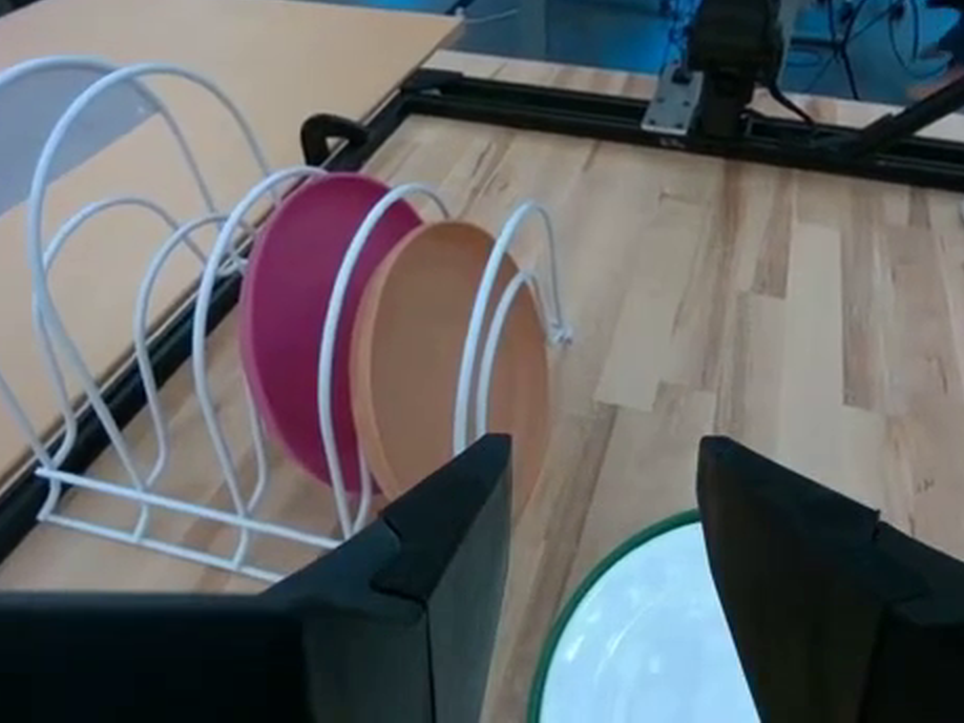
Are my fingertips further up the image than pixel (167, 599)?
Yes.
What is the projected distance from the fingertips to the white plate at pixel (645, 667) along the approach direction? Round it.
0.19 m.
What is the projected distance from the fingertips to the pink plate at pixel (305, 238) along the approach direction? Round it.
0.27 m.
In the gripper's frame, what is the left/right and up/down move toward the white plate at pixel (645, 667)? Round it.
Right by 0.04 m, then down by 0.23 m.
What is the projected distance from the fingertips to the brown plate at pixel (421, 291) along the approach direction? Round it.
0.26 m.
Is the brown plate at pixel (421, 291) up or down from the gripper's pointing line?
Down.
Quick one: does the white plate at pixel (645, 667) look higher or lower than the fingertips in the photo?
Lower.
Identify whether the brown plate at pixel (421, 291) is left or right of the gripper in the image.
Left.
